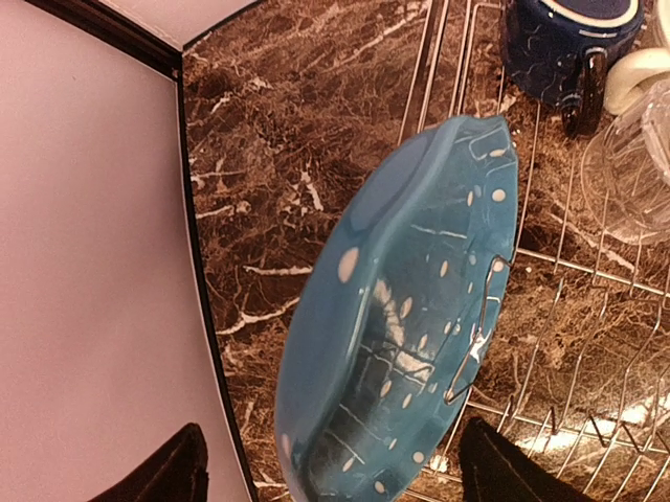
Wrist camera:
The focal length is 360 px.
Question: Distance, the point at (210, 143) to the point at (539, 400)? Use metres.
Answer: 0.380

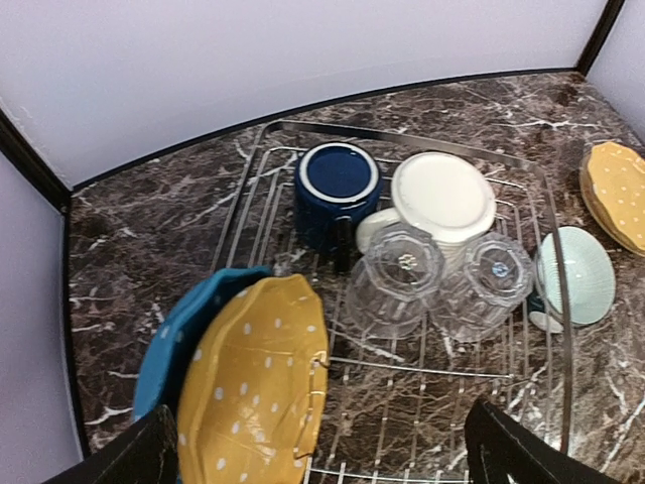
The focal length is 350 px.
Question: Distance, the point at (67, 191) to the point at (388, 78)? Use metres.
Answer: 0.580

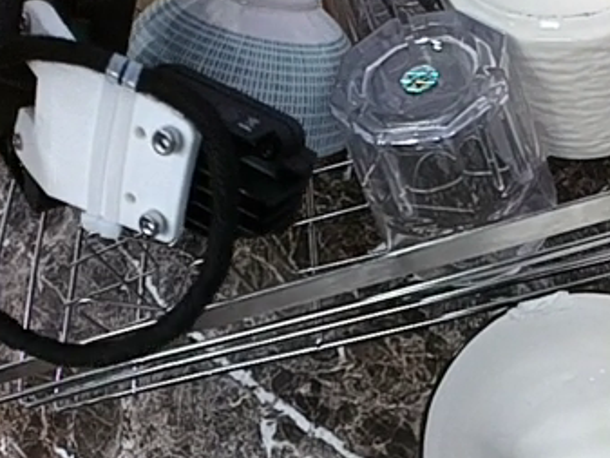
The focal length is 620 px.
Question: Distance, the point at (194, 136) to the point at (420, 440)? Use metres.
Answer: 0.125

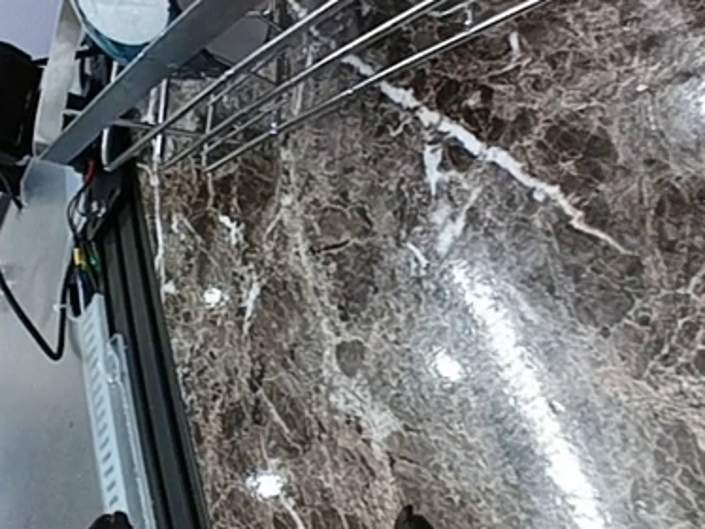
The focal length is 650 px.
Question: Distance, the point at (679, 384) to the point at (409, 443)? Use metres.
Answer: 0.100

